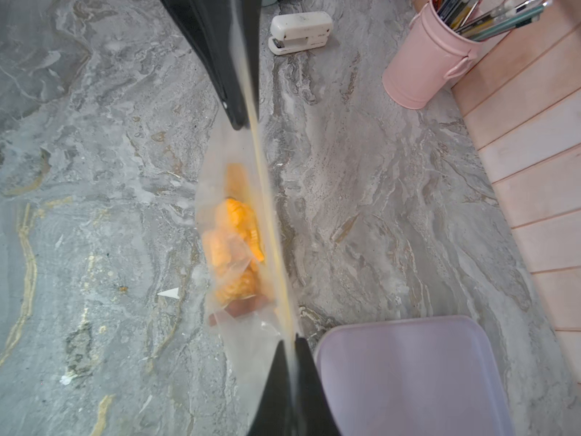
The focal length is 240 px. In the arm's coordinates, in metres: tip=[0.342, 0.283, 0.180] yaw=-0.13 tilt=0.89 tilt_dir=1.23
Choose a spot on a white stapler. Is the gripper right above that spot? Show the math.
White stapler: pixel (299, 32)
Spot straight below the gripper: (257, 336)
Gap right in the picture: about 0.033 m
Gap up in the picture: about 0.392 m
Picture right, in the arm's axes = (cos(yaw), sin(yaw)) = (cos(-0.13), sin(-0.13)) = (0.992, -0.130)
Picture up, in the arm's axes = (-sin(yaw), cos(yaw)) = (0.130, 0.992)
Move = gap right * picture right + gap up * picture up = 0.033 * (0.992, -0.130) + 0.392 * (0.130, 0.992) = (0.084, 0.385) m
Goal = tip + move = (0.342, 0.283) + (0.084, 0.385) = (0.426, 0.668) m
Distance to move = sqrt(0.084^2 + 0.385^2) = 0.394 m
Lined up (within 0.02 m)? 0.394 >= 0.02, so no
